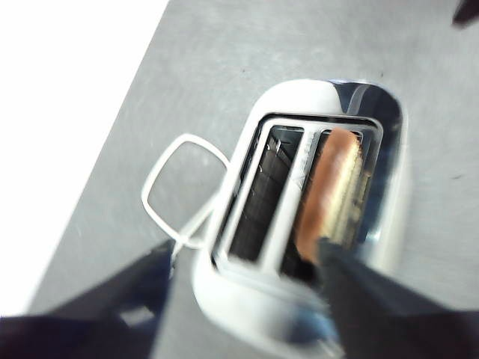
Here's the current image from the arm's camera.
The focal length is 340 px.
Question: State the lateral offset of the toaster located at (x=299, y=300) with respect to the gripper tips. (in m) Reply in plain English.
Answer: The lateral move that lines the hand up with the toaster located at (x=299, y=300) is 0.013 m right.

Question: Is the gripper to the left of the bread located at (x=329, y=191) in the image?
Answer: yes

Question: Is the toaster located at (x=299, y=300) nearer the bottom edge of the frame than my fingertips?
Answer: Yes.

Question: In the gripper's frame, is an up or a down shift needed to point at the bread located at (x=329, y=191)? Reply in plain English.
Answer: To aim directly at the bread located at (x=329, y=191), the end effector must shift, in its own frame, down.

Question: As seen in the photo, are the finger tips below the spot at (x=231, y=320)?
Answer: No.

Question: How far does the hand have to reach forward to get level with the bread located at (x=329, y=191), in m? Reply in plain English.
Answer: The fingertips would draw even with the bread located at (x=329, y=191) after a forward move of 0.114 m.

